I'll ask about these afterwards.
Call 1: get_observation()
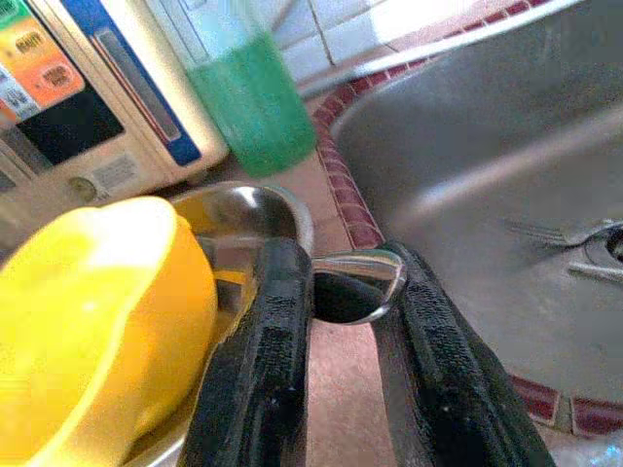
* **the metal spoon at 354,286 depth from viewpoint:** 84 mm
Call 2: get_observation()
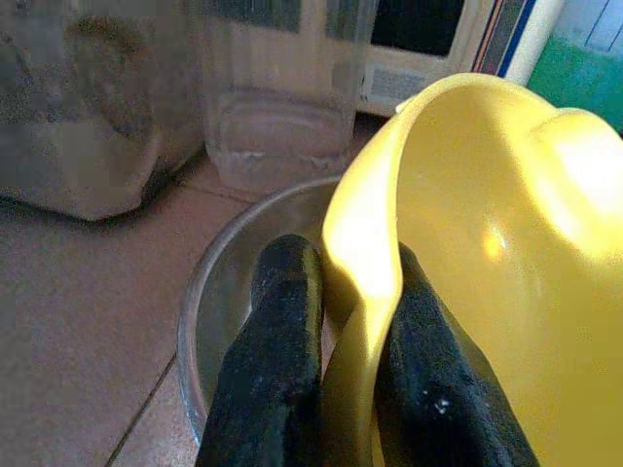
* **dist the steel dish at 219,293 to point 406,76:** 163 mm
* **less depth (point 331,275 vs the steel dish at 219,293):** point 331,275
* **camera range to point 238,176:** 221 mm
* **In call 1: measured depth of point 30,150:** 237 mm
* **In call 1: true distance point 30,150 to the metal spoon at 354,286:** 244 mm
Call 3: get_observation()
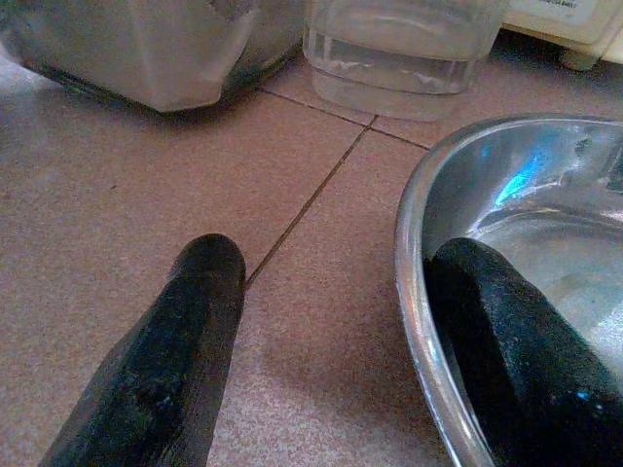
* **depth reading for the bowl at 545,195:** 140 mm
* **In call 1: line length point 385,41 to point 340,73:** 92 mm
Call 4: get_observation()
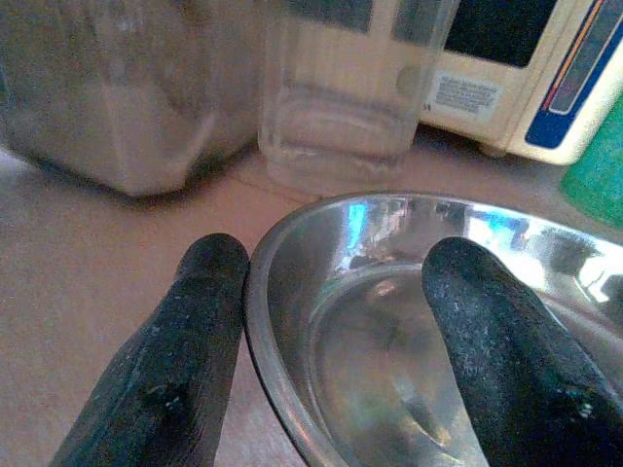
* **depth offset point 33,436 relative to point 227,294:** 26 mm
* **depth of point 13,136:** 169 mm
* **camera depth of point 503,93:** 210 mm
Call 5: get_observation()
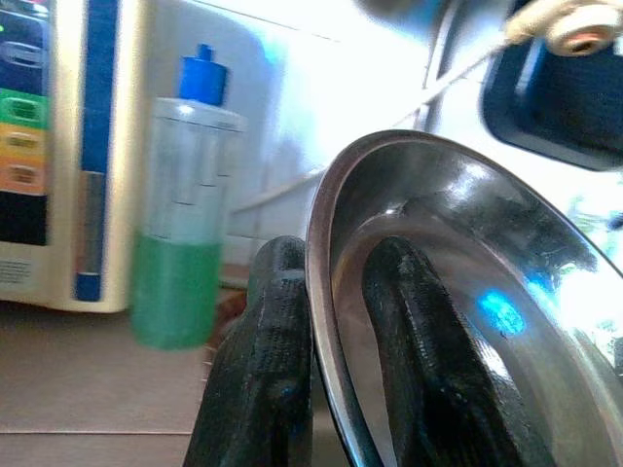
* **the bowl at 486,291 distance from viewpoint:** 188 mm
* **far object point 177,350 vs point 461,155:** point 177,350
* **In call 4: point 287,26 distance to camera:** 170 mm
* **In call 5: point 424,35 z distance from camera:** 443 mm
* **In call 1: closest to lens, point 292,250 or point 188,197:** point 292,250
